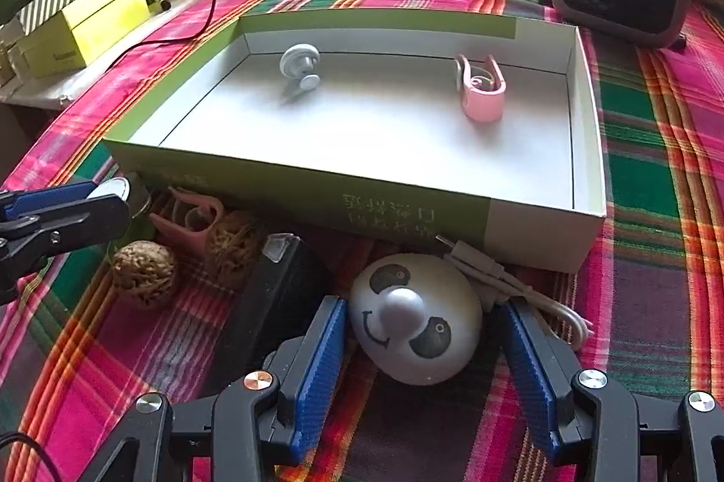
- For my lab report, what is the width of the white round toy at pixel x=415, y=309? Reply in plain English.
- Edge to edge, the white round toy at pixel x=415, y=309 spans 1.5 in.
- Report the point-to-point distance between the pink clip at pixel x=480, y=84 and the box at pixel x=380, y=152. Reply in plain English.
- The direct distance between the pink clip at pixel x=480, y=84 and the box at pixel x=380, y=152 works out to 2.5 in.
